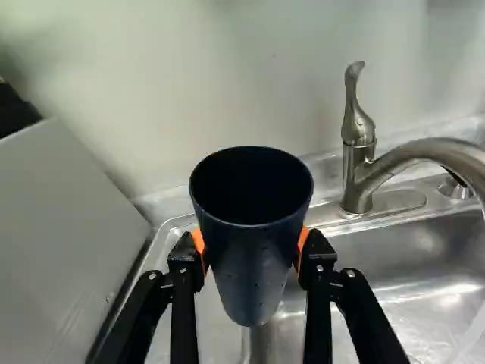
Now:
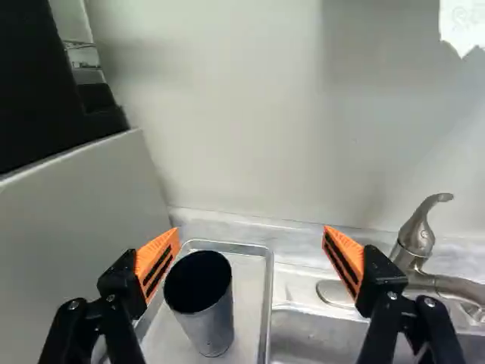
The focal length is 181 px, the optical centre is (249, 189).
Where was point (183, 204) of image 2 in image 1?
[145, 190]
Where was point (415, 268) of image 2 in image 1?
[365, 161]
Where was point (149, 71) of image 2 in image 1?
[47, 60]
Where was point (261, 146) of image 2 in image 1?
[188, 98]
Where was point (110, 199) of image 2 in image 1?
[42, 192]
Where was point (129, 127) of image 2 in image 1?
[40, 119]
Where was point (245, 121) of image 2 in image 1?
[159, 76]
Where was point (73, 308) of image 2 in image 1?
on the gripper
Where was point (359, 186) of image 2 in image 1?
[299, 107]
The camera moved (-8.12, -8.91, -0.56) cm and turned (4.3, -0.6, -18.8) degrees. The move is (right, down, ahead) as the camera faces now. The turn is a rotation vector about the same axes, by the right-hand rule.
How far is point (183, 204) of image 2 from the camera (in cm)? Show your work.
In image 1: (145, 190)
Lens distortion: small
Corrected for the turn = (145, 190) rotated by (-4.3, 0.6, 18.8) degrees = (151, 170)
Parallax in y = 170 - 204 = -34 px
Pixels from centre = 170 - 189 = -19 px
Depth = (focal length * move down - pixels from centre * move ahead) / parallax = (181 * (-8.91) - (-19) * (-0.56)) / (-34) = (-1612.71 - 10.64) / (-34) = -1623.35 / (-34) = 47.7 cm
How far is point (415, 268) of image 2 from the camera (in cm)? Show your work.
In image 1: (365, 161)
Lens distortion: small
Corrected for the turn = (365, 161) rotated by (-4.3, 0.6, 18.8) degrees = (368, 214)
Parallax in y = 214 - 268 = -54 px
Pixels from centre = 214 - 189 = 25 px
Depth = (focal length * move down - pixels from centre * move ahead) / parallax = (181 * (-8.91) - 25 * (-0.56)) / (-54) = (-1612.71 - (-14)) / (-54) = -1598.71 / (-54) = 29.6 cm
